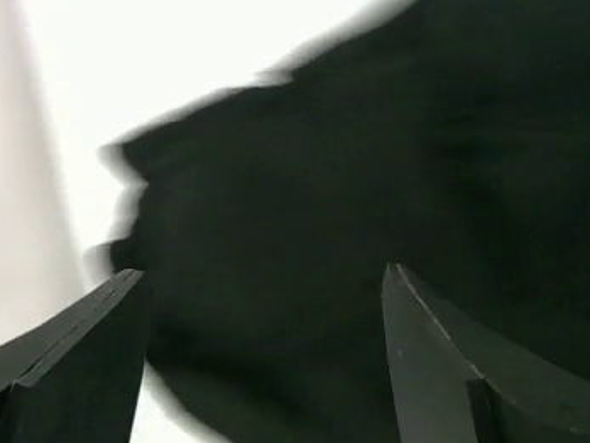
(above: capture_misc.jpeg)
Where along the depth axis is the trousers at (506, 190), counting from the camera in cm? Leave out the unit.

23.9

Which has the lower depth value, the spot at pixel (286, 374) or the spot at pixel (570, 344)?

spot at pixel (570, 344)

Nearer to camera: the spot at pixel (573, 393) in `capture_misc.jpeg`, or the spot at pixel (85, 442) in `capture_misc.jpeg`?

spot at pixel (573, 393) in `capture_misc.jpeg`

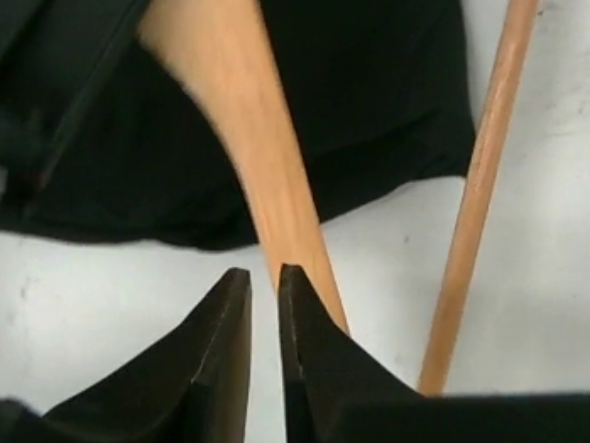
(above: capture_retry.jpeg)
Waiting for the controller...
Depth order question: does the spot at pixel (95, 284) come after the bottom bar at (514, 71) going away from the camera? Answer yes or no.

yes

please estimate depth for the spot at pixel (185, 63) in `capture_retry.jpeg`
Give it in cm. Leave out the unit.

20.0

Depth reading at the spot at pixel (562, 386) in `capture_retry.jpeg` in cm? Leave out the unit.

27.9

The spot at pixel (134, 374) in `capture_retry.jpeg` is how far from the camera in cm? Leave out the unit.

8.8

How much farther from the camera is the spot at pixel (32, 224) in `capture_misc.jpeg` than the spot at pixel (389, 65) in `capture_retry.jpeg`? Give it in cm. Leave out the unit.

51.2

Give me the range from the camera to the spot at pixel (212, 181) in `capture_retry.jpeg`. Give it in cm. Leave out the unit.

32.8

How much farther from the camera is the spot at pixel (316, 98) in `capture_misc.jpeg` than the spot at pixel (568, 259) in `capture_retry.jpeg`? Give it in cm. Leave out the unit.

8.1

